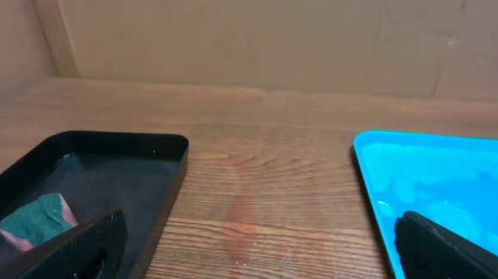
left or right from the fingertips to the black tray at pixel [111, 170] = left
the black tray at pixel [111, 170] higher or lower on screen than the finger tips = higher
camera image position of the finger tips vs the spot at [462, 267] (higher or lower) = higher
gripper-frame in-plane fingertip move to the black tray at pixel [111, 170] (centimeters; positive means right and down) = (-19.6, 13.9)
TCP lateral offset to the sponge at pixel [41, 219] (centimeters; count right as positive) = -20.7
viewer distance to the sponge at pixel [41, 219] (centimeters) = 25.9
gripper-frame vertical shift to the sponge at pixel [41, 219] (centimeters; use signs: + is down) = 12.1
